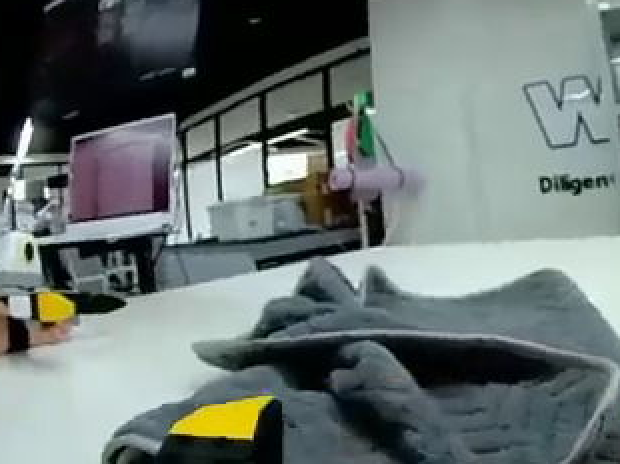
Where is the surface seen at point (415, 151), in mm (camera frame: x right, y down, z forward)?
(724, -570, 2862)

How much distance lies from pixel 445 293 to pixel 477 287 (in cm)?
4.7

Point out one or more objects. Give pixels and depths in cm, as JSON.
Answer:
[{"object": "grey towel", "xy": [419, 407], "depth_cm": 15.9}]

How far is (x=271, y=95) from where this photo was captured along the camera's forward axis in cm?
495.5

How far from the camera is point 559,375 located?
6.30 inches

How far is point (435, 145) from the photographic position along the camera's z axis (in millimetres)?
2757

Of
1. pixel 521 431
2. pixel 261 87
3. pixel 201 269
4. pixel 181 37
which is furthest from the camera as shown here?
pixel 261 87

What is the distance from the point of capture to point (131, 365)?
1.241 ft

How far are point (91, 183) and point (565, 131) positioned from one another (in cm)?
259.0

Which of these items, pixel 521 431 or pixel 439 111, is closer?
pixel 521 431

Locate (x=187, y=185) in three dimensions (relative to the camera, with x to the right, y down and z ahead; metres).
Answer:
(-1.916, -0.681, 6.284)

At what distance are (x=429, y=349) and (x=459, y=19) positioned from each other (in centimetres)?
298.3

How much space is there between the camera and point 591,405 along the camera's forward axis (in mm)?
123

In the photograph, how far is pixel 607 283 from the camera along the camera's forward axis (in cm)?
41.4

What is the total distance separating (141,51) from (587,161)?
2514 millimetres

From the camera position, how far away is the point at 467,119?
2615 mm

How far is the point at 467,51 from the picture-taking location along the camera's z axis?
102.43 inches

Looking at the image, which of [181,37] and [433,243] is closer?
[181,37]
